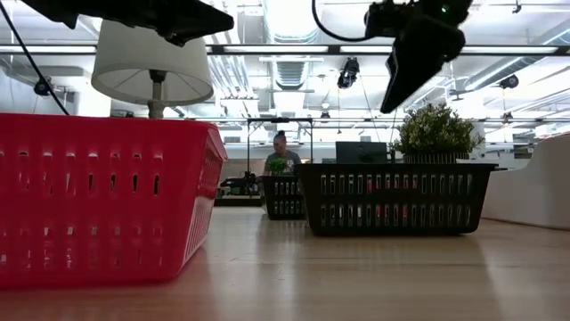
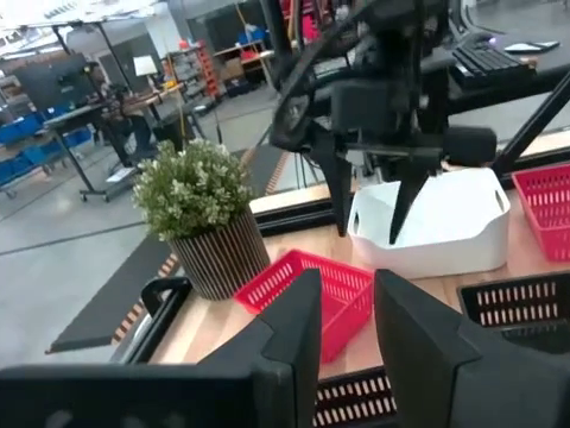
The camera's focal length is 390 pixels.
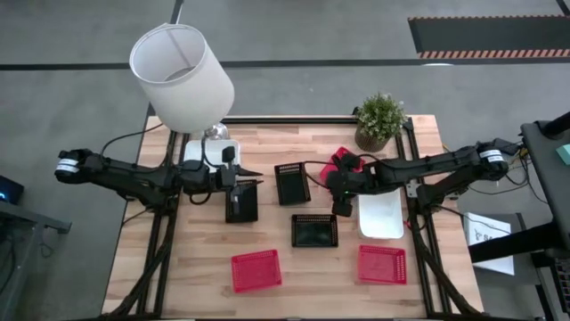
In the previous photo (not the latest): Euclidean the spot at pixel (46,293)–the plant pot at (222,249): 295 cm.
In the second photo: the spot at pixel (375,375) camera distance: 33 cm.
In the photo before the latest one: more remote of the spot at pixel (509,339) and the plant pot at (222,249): The plant pot at (222,249).
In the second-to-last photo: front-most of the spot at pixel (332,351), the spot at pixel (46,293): The spot at pixel (332,351).
